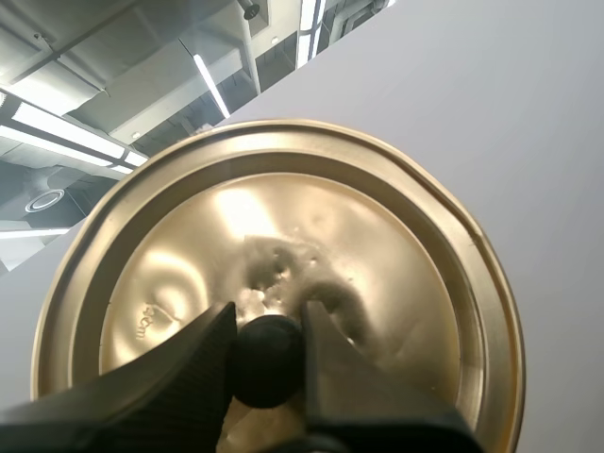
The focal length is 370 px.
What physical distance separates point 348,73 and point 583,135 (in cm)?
24.3

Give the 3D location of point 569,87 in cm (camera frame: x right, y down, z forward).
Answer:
(27.2, -14.3, 37.8)

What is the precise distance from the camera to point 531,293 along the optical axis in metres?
0.33

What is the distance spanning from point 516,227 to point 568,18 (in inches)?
9.93

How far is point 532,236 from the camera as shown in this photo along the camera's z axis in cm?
34.0

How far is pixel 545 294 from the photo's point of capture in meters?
0.33

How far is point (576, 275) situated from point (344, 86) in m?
0.28

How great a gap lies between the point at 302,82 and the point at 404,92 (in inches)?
4.22

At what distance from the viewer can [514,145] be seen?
364 mm

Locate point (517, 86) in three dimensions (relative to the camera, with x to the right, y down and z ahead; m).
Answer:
(0.223, -0.147, 0.387)

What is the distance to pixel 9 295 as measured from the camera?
0.966 feet

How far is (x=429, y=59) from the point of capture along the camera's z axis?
1.272ft

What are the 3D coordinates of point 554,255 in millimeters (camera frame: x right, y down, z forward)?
(227, 29, 336)

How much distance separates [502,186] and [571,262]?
0.303 feet

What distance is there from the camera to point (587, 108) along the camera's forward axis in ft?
1.21

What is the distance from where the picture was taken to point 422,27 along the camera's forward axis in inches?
15.37

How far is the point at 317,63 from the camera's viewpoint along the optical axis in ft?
1.28

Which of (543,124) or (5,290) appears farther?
(543,124)

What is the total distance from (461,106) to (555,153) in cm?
10.2

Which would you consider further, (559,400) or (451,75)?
(451,75)

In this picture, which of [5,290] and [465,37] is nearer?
[5,290]
